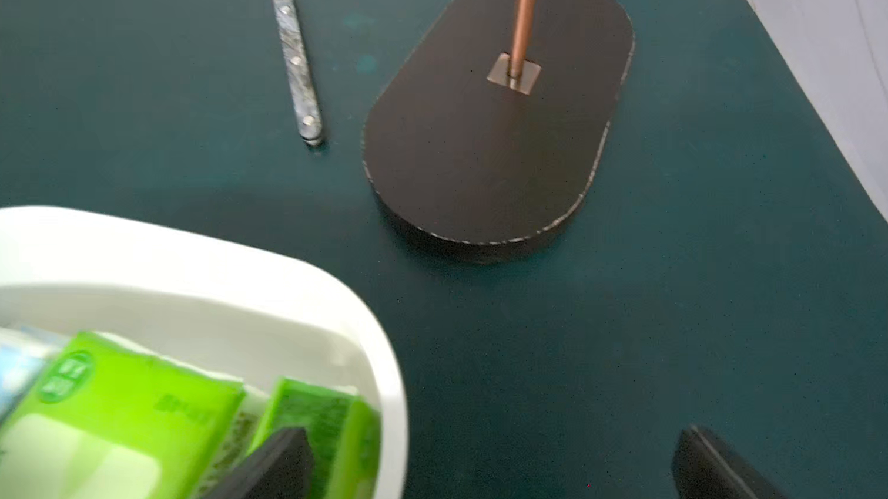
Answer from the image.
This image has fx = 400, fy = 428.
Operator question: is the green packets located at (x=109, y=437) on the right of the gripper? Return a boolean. false
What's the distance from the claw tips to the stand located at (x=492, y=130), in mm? 165
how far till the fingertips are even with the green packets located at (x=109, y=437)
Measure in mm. 5
